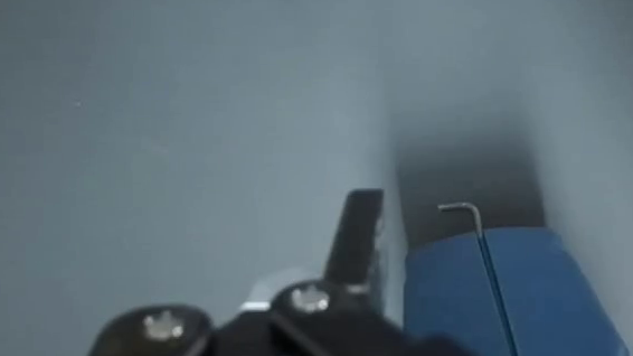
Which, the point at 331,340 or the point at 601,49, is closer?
the point at 331,340

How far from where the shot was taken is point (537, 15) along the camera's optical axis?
0.491m

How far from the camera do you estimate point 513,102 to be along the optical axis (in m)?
0.504

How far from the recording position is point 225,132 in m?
0.531

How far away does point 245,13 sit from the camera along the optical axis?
514 mm

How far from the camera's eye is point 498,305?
1.312ft

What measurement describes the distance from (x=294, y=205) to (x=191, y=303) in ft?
0.308

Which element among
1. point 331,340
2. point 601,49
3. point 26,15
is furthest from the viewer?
point 26,15

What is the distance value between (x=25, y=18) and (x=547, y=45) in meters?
0.319

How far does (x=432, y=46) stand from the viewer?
1.651 feet

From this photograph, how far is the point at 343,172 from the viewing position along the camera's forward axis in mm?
528

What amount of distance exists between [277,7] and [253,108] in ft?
0.212

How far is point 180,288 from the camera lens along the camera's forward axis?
558 millimetres

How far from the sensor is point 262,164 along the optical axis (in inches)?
20.99

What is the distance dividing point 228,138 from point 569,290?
23.5 centimetres

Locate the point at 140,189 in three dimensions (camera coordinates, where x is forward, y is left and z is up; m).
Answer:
(0.546, 0.109, -0.007)

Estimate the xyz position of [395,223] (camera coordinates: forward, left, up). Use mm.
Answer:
(531, -51, -29)

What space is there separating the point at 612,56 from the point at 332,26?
17.6cm

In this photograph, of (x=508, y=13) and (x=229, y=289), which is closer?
(x=508, y=13)

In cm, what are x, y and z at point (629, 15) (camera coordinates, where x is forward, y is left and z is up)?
(48.3, -19.3, 10.1)

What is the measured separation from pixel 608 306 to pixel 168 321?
1.532ft

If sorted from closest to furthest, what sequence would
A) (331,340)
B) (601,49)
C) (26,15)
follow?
(331,340) < (601,49) < (26,15)

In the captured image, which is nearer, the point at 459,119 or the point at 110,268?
the point at 459,119
